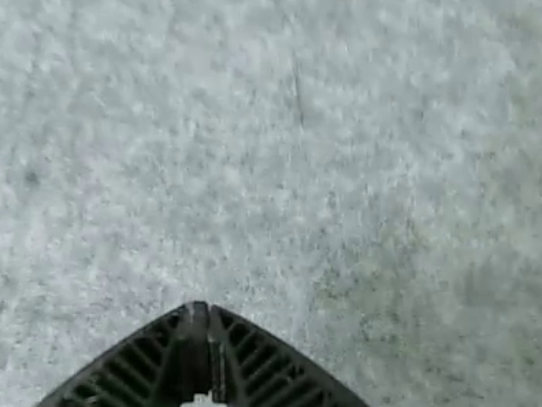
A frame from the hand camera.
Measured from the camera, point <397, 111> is 19.5 cm away.
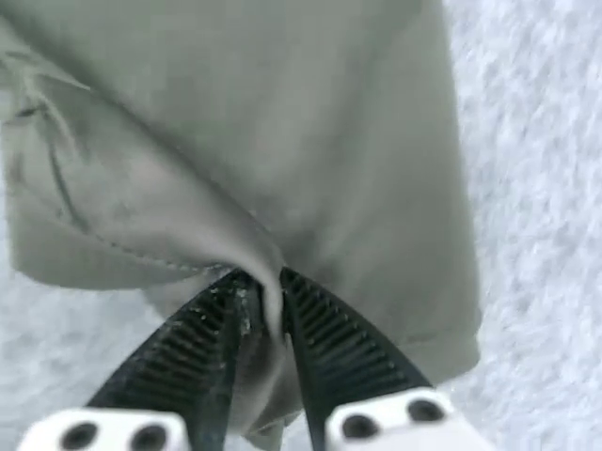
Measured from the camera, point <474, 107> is 14.7 cm away.
